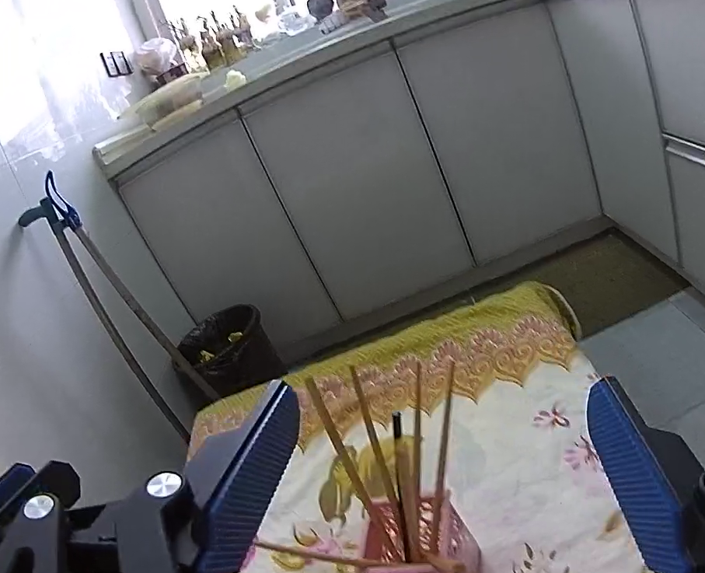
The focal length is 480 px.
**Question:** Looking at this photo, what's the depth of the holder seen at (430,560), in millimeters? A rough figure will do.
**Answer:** approx. 318 mm

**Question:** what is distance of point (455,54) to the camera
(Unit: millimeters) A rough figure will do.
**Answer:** approx. 1036 mm

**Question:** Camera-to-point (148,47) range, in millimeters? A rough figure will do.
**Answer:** approx. 1460 mm

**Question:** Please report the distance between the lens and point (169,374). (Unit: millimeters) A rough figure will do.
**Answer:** approx. 1126 mm

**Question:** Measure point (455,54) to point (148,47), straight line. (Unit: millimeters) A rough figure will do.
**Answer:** approx. 1119 mm

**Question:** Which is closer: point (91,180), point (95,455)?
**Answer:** point (95,455)

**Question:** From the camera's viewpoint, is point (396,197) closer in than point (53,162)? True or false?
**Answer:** false

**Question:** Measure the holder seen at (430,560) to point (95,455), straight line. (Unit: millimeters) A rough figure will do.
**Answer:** approx. 709 mm

